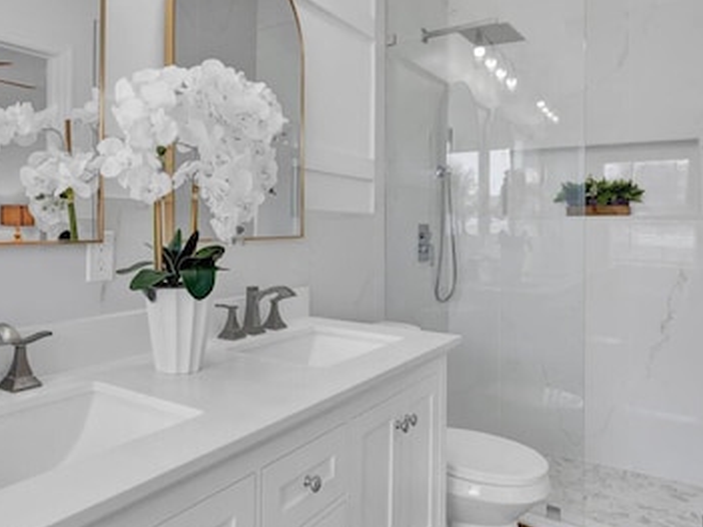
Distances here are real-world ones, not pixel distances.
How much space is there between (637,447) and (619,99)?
1544 millimetres

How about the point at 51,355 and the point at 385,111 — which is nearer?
the point at 51,355

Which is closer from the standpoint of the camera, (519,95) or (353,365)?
(353,365)

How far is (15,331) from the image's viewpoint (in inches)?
43.7

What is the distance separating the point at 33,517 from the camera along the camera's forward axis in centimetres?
70

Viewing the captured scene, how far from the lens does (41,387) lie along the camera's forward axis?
1194mm

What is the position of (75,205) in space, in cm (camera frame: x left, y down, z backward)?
(63, -13, -136)

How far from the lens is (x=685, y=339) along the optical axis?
2.89m

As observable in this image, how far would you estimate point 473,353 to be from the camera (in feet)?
9.21

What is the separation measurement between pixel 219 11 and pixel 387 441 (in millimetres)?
1288

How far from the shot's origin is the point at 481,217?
8.83 ft

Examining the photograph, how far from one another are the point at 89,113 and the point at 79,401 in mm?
641

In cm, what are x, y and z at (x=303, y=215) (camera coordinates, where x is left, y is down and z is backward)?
(17, -17, -217)

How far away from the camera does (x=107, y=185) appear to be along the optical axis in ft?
4.76

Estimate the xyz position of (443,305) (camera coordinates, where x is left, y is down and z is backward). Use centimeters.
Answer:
(-38, 17, -280)

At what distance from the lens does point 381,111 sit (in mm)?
2644

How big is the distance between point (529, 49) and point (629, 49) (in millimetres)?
640

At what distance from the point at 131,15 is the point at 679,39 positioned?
238 cm

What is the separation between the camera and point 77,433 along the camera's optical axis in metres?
1.20

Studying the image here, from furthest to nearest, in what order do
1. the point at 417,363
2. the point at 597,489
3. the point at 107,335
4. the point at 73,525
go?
1. the point at 597,489
2. the point at 417,363
3. the point at 107,335
4. the point at 73,525

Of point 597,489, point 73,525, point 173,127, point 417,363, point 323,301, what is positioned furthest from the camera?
point 597,489

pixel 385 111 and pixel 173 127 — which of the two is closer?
pixel 173 127

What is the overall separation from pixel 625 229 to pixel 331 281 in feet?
4.76
